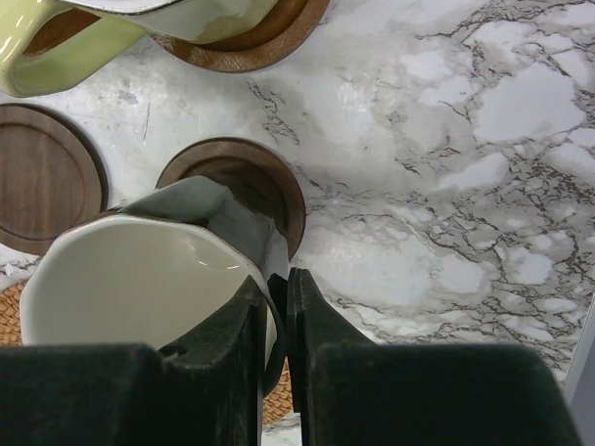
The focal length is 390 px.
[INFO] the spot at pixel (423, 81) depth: 20.6cm
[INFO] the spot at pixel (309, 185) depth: 22.5cm
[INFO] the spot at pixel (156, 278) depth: 17.5cm
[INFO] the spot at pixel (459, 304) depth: 24.4cm
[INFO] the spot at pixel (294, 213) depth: 22.4cm
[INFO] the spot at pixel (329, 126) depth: 21.4cm
